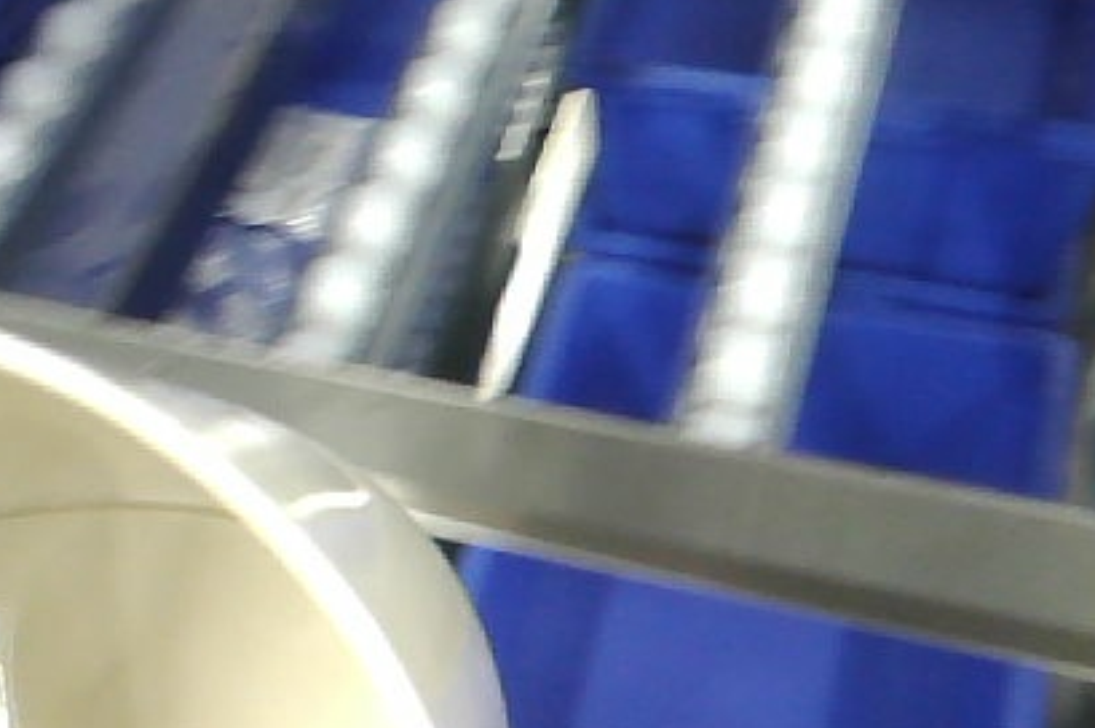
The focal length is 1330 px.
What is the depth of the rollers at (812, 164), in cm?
56.1
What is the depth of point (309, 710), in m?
0.167
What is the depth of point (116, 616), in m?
0.171
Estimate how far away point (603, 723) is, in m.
0.942
